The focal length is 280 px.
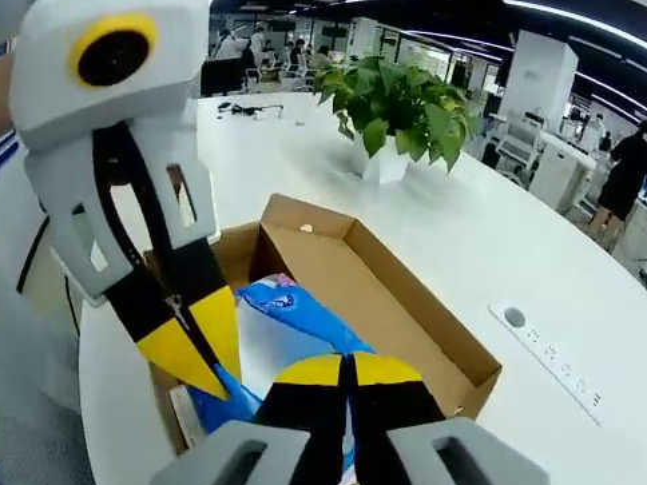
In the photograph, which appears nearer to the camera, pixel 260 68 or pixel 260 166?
pixel 260 166

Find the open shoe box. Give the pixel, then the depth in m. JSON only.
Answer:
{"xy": [415, 315], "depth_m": 0.331}

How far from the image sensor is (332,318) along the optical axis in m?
0.139

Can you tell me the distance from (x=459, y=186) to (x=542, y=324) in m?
0.477

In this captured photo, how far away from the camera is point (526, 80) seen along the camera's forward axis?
11.390ft

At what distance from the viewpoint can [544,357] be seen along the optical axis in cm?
29.4

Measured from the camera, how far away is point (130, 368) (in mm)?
250

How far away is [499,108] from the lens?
4088mm

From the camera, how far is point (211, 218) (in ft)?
0.369

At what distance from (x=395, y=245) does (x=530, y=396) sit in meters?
0.333

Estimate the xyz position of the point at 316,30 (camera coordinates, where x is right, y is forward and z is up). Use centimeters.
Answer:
(-29.0, 521.5, 493.8)

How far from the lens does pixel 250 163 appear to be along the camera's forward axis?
0.688 meters

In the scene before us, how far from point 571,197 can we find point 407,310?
306.7 cm

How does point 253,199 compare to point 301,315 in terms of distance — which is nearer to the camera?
point 301,315

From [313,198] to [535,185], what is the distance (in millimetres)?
2823

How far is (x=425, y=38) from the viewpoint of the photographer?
4.802 m

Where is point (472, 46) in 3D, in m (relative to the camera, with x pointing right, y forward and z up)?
(3.074, 4.268, 4.176)

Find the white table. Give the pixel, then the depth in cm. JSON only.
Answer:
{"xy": [562, 302], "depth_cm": 38.1}

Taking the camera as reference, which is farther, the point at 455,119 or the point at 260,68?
the point at 260,68
